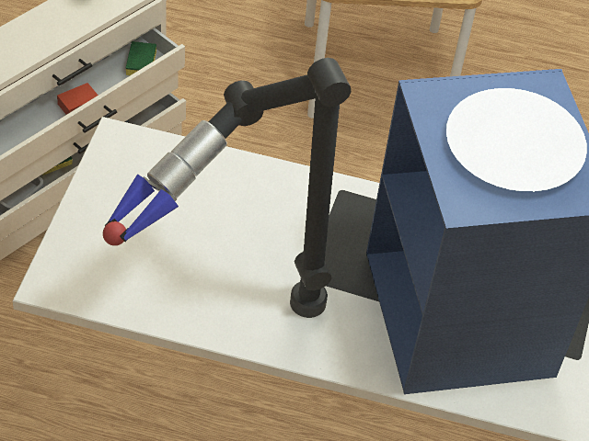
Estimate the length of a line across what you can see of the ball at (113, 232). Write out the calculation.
Real size ≈ 3.7 cm
Edges: (112, 244), (115, 221)
Size in pixels = sqrt((115 - 112)^2 + (244 - 221)^2) = 23 px
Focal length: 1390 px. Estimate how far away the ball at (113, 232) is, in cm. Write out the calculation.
Distance = focal length * real size / size in pixels = 1390 * 3.7 / 23 = 223.6 cm
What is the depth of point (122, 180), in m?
2.79
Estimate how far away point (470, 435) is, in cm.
329.2
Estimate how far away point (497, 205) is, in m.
2.19
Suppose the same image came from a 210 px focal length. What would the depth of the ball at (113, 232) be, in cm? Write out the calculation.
Distance = focal length * real size / size in pixels = 210 * 3.7 / 23 = 33.8 cm
